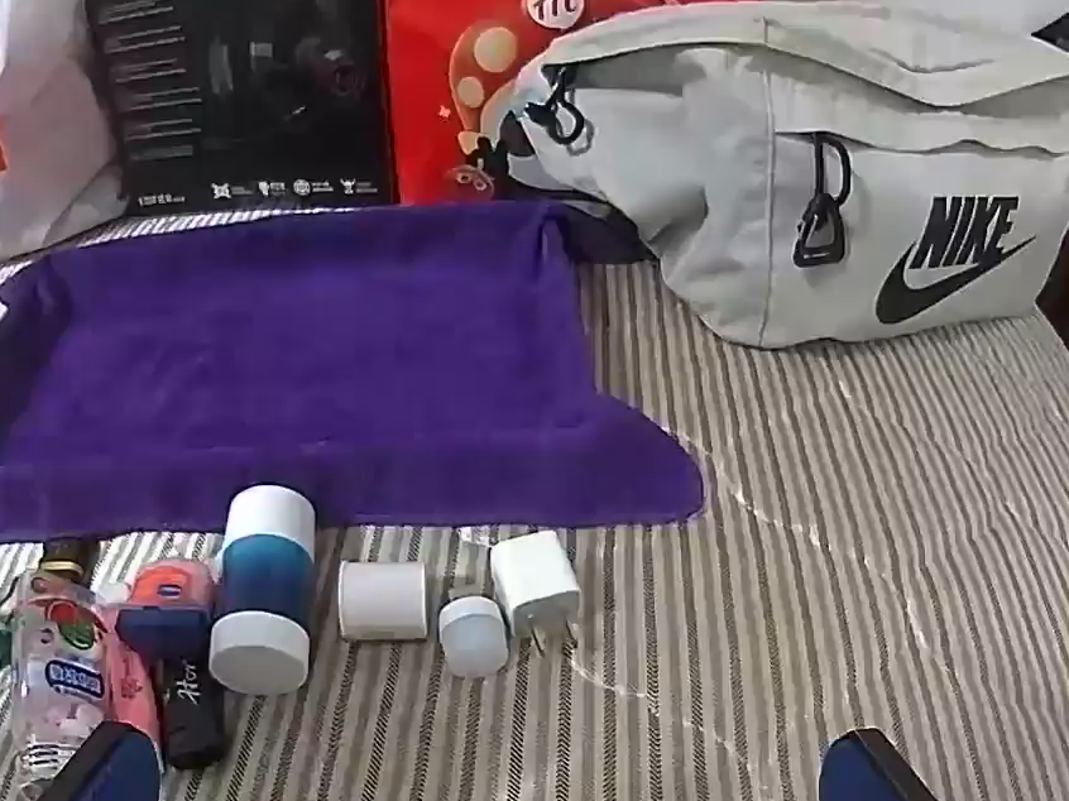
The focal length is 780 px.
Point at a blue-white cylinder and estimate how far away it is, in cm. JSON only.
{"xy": [258, 591], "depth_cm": 26.6}
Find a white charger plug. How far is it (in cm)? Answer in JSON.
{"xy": [537, 580], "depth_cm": 27.7}
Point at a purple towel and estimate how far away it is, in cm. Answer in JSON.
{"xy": [287, 380], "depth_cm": 38.6}
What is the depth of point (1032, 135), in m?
0.349
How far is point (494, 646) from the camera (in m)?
0.271
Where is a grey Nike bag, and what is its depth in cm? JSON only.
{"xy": [839, 181], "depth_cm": 32.7}
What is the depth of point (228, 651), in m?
0.251
